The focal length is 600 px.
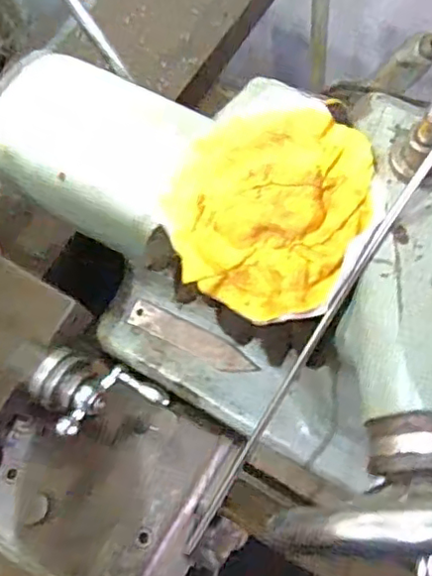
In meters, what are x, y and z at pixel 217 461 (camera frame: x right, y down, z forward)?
(0.003, 0.173, 0.603)

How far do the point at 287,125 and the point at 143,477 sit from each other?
0.375 meters

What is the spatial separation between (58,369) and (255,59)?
945 millimetres

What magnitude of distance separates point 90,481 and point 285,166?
0.384m

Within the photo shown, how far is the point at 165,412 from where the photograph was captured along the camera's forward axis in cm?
62.6

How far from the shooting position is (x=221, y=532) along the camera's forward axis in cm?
67.7

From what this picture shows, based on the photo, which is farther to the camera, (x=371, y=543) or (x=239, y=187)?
(x=239, y=187)

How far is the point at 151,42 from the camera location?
742 mm

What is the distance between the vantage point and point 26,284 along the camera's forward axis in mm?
565

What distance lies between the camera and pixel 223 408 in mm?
581

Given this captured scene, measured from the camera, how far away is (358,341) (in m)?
0.382

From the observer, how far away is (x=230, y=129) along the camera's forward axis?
1.470 feet

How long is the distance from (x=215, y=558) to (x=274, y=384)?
24.9 cm

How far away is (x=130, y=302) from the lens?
2.043 ft

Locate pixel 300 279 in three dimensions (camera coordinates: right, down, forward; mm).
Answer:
(56, -6, 389)

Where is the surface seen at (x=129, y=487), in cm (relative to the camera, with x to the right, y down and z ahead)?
(-8.5, 19.9, 61.1)

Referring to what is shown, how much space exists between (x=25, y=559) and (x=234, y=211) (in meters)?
0.406

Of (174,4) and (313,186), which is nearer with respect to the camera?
(313,186)

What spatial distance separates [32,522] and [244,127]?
0.429 metres

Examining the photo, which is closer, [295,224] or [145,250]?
[295,224]

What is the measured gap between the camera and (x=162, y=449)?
617 millimetres

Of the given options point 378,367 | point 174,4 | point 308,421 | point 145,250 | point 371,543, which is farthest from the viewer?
point 174,4

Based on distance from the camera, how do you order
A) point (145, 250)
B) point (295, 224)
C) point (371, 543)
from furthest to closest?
1. point (145, 250)
2. point (295, 224)
3. point (371, 543)
